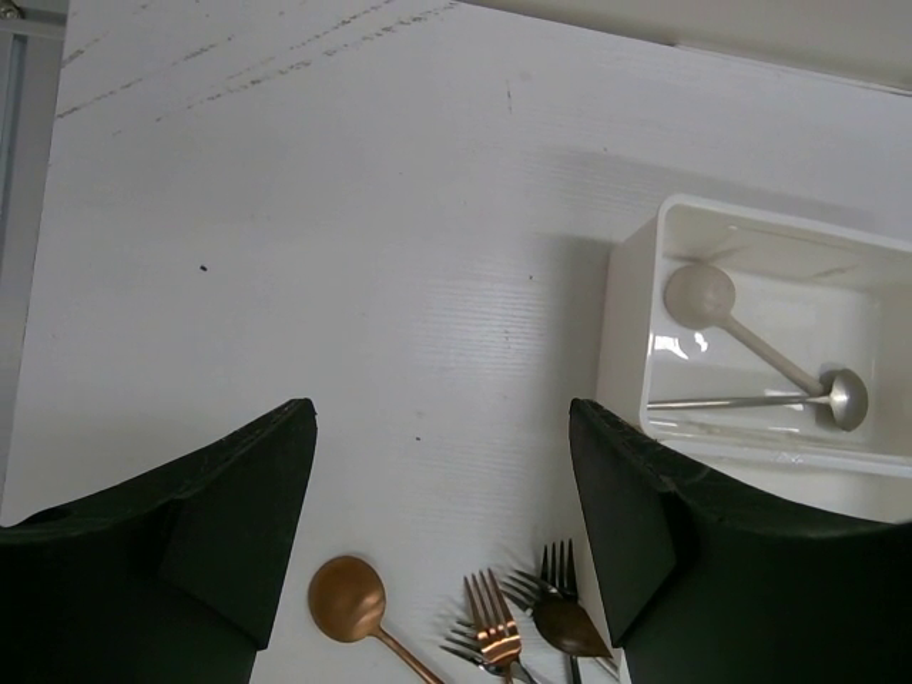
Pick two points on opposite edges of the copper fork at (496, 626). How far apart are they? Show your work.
Actual size: about 2.6 cm
Opposite edges: (477, 633), (513, 621)
Size in the image = sqrt((513 - 477)^2 + (633 - 621)^2) = 38 px
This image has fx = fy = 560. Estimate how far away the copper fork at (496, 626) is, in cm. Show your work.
Distance from the camera = focal length * actual size / size in the image = 560 * 2.6 / 38 = 38.3 cm
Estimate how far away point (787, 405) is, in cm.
42.7
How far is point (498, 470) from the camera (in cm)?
39.0
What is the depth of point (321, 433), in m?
0.369
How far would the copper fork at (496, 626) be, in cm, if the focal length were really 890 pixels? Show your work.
Distance from the camera = focal length * actual size / size in the image = 890 * 2.6 / 38 = 60.9 cm
